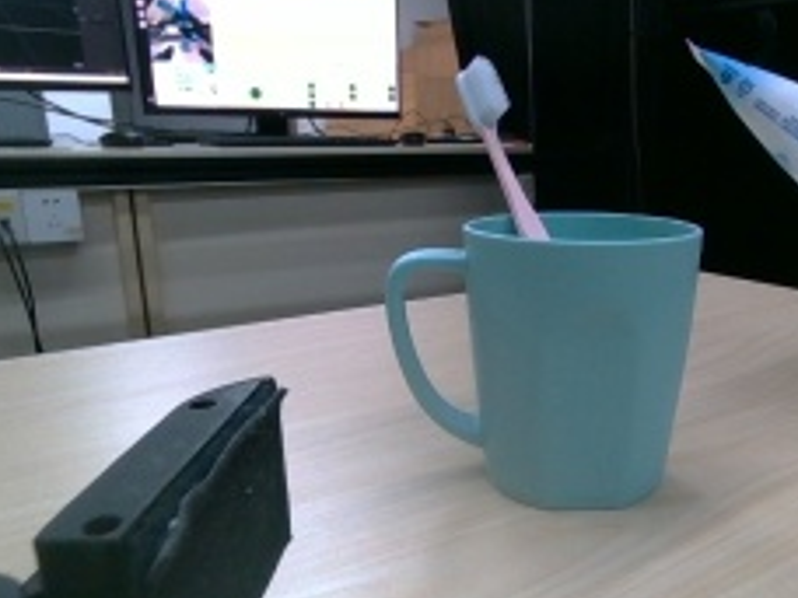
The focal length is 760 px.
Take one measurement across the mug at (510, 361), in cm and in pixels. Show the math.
True span ~ 10.8 cm
Endpoints: (400, 361), (684, 361)
Span in the image = 684 - 400 = 284 px
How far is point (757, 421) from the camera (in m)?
0.37
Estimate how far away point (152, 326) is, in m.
1.46
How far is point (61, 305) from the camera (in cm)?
134.0
